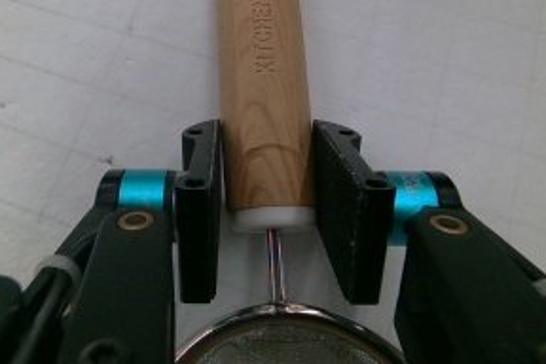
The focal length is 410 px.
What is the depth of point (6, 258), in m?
0.107
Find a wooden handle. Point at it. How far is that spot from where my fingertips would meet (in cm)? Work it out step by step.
Where the fingertips would meet: pixel (265, 159), depth ~ 11.2 cm
Wooden handle: pixel (262, 57), depth ~ 9.5 cm
Forward = object depth - fingertip depth = 9.5 - 11.2 = -1.7 cm
Right of the fingertips ~ -0.2 cm
Down from the fingertips ~ -2.5 cm
Distance = sqrt(forward**2 + right**2 + down**2) = sqrt((-1.7)**2 + (-0.2)**2 + (-2.5)**2) = 3.0 cm
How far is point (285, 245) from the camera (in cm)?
10.6
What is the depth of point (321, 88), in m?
0.119
